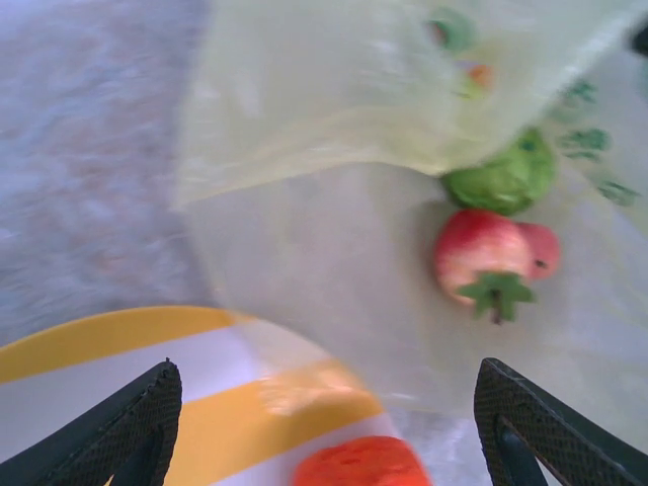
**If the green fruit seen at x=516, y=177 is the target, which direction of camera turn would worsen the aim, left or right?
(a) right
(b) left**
b

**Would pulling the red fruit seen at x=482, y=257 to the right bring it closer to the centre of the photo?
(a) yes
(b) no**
b

